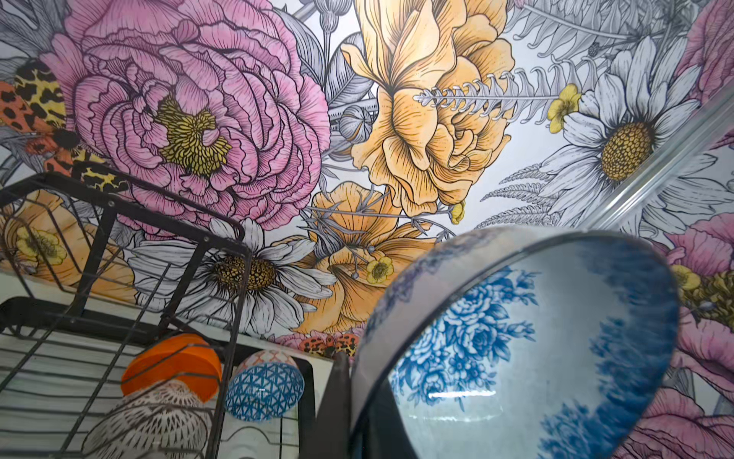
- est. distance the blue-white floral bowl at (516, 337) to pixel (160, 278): 501 mm
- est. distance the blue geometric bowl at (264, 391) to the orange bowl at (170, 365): 144 mm
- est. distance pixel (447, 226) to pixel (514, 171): 150 mm
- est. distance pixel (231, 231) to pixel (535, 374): 431 mm
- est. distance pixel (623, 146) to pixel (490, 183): 266 mm
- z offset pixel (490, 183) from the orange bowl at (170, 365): 157 mm
